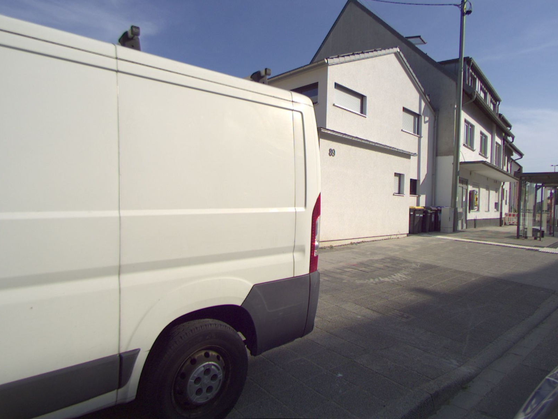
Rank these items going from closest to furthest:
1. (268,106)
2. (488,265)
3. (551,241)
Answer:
(268,106) → (488,265) → (551,241)

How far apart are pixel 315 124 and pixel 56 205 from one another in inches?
70.1

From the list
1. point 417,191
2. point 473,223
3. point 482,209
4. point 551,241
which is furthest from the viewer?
point 482,209

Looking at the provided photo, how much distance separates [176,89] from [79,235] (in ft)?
2.98

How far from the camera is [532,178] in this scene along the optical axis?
13.6m

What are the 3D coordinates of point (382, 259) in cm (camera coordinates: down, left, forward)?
(113, -245, 820)

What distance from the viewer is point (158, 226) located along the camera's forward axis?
1.85 meters

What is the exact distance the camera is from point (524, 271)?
758 cm

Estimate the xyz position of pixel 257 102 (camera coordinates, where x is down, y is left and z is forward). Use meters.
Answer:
(-0.68, 0.14, 2.30)

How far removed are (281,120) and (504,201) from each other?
106 feet

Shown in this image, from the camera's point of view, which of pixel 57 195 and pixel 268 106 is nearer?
pixel 57 195

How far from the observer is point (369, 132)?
489 inches

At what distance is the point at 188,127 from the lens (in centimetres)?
201

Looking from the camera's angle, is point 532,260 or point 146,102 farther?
point 532,260

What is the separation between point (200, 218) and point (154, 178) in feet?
1.10

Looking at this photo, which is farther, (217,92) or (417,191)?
(417,191)

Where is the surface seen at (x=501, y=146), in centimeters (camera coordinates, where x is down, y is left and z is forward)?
(-432, -1571, 2444)

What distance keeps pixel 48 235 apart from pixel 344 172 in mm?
9286

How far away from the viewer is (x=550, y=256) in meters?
9.12

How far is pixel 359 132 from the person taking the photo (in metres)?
12.0

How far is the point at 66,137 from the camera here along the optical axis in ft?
5.19

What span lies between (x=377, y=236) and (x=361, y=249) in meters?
2.57

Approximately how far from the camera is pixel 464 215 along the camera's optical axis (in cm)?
1692
